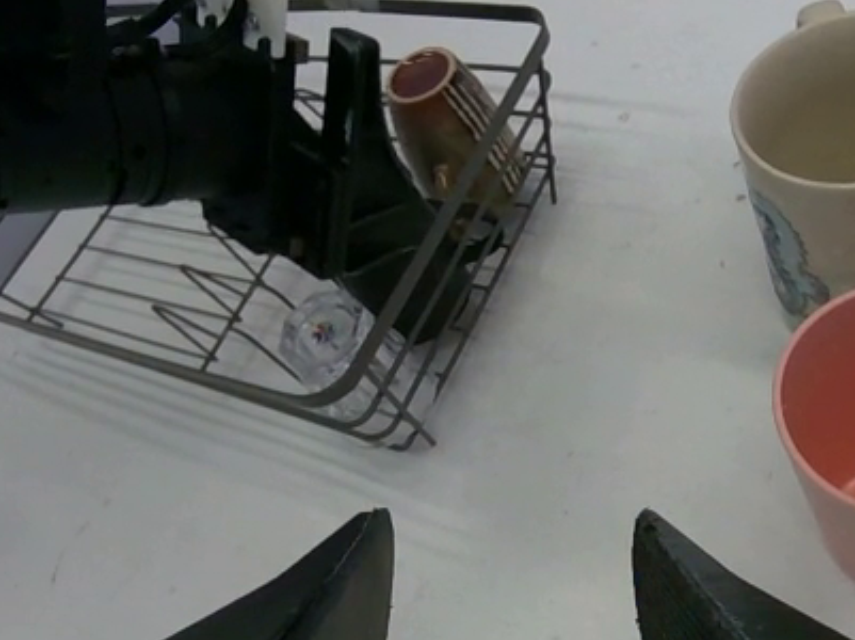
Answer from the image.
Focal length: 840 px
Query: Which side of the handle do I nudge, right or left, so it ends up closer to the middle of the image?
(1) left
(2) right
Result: 2
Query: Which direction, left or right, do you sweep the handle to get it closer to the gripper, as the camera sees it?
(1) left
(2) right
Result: 1
